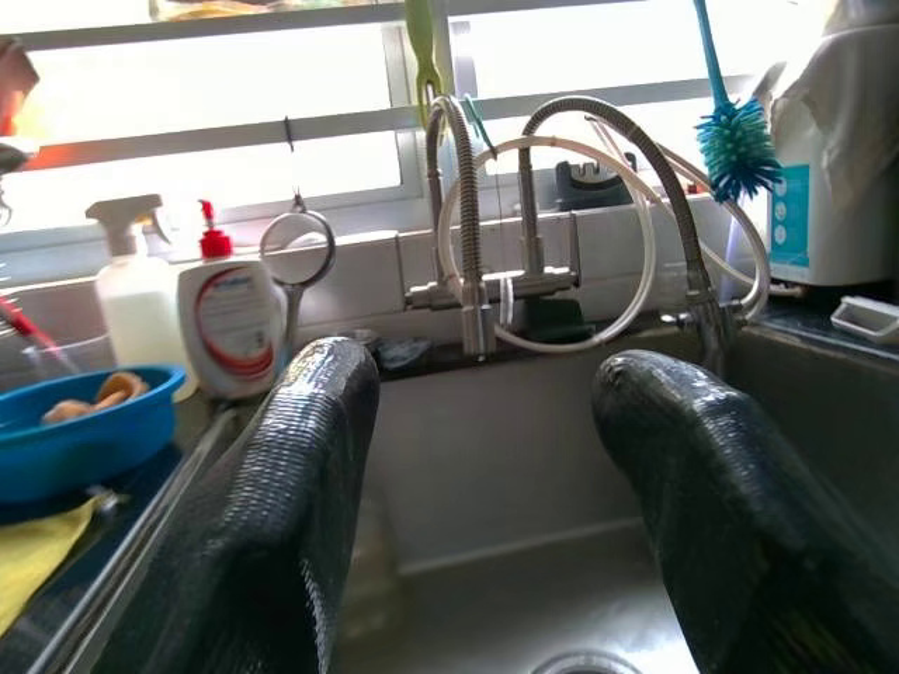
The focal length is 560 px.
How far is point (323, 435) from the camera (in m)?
0.07
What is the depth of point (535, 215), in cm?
57.8
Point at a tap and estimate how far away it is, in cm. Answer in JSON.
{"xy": [479, 340], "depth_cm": 39.2}
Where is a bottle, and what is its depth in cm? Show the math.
Position in the image: (135, 287)
Edge pixels: (102, 308), (174, 294)
Size in the image = √((174 − 102)² + (308 − 294)²) = 73 px
True size ≈ 7.0 cm
Distance = focal length × true size / size in the image = 560 × 7.0 / 73 = 53.7 cm
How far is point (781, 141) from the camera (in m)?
0.58
